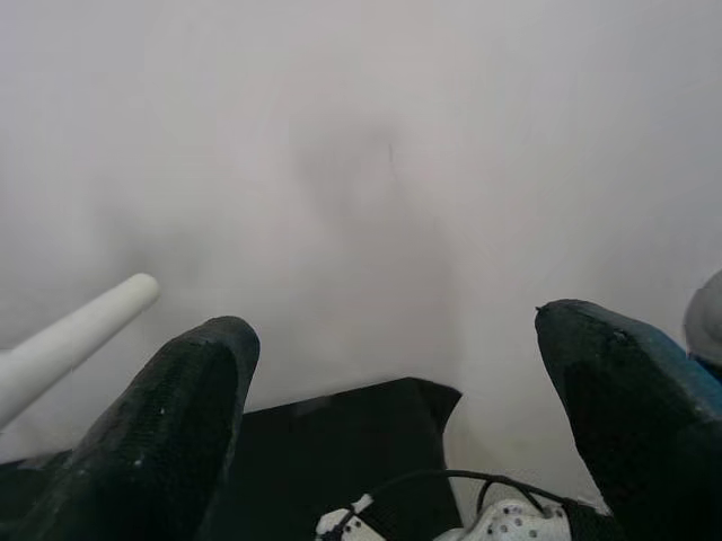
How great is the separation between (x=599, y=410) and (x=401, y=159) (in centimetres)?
45.1

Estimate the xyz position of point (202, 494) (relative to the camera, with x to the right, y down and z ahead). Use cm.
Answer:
(-2.5, 3.4, 7.0)

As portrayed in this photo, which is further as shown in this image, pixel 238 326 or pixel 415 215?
pixel 415 215

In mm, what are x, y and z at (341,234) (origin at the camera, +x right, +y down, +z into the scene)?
(-32, -43, 569)

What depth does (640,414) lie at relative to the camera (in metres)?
0.067

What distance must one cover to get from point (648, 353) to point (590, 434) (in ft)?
0.061

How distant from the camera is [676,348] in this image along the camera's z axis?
0.070 metres

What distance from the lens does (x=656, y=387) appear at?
0.217ft

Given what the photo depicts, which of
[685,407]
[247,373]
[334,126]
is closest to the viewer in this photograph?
[685,407]

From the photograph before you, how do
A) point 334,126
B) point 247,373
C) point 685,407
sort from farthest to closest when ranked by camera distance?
1. point 334,126
2. point 247,373
3. point 685,407

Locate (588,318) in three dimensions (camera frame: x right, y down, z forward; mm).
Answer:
(40, 9, 83)

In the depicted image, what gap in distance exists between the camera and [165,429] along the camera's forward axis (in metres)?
0.063

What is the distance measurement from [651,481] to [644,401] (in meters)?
0.011

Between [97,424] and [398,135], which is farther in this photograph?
[398,135]

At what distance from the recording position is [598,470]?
77mm

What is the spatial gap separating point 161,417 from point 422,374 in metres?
0.644

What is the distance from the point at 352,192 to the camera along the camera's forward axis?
531 millimetres

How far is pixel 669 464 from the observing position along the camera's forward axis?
0.062 m

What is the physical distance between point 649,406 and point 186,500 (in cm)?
6.8

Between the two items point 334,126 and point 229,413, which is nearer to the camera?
point 229,413

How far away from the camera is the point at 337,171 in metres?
0.518

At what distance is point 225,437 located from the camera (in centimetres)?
7.8

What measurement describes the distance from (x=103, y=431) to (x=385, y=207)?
490mm
